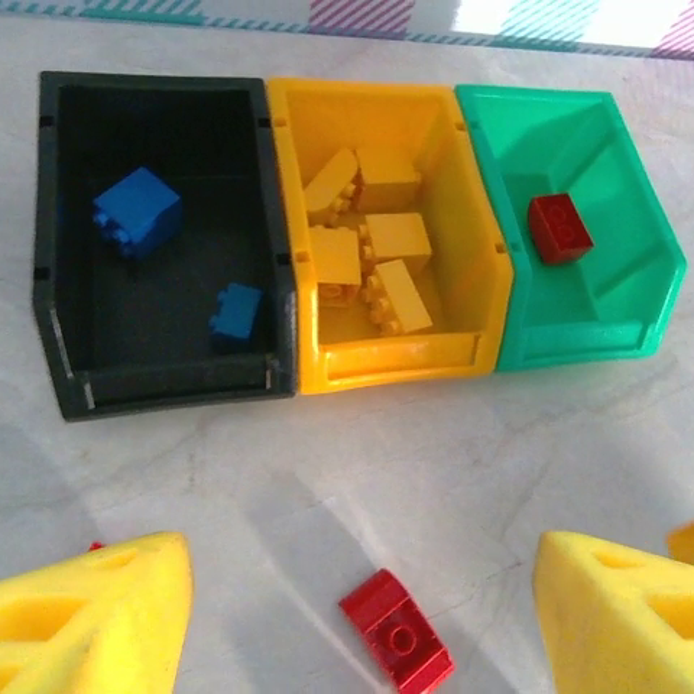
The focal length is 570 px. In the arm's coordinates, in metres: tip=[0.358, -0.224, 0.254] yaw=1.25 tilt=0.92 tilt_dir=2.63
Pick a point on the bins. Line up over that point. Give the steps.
Bins: at (398, 354)
Where the gripper would land: (255, 600)
Gap right in the image ≈ 0.067 m
Gap up in the image ≈ 0.128 m
Image right, in the arm's axes = (cos(yaw), sin(yaw)) = (cos(1.25), sin(1.25)) = (0.315, 0.949)
Image up, in the arm's axes = (-sin(yaw), cos(yaw)) = (-0.949, 0.315)
Move = gap right × image right + gap up × image up = 0.067 × (0.315, 0.949) + 0.128 × (-0.949, 0.315) = (-0.100, 0.104) m
New position = tip + move = (0.358, -0.224) + (-0.100, 0.104) = (0.258, -0.120) m
Length of the move = √((-0.100)² + 0.104²) = 0.144 m
Lined up before the move (within 0.02 m)? 0.144 ≥ 0.02, so no
